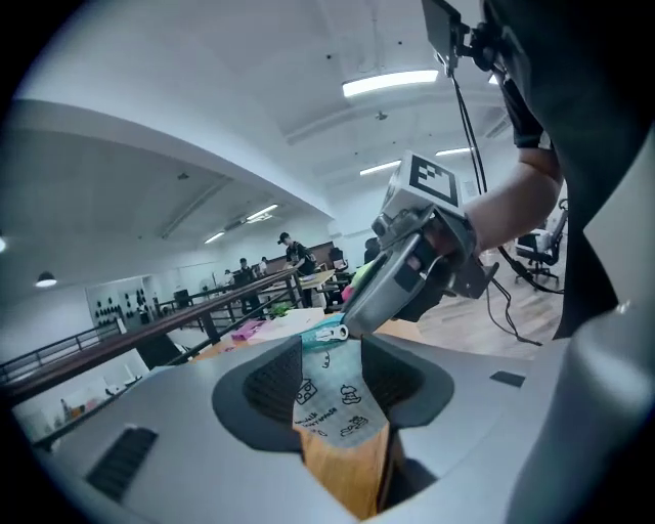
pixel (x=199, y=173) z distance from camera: 2.40 m
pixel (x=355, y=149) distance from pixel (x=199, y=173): 3.67 m
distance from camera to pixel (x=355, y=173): 4.44 m
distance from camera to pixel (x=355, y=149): 3.42 m
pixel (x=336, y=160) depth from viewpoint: 3.76 m
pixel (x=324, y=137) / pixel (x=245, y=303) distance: 3.68 m
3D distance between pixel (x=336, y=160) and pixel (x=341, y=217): 1.95 m
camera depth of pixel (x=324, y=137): 2.78 m
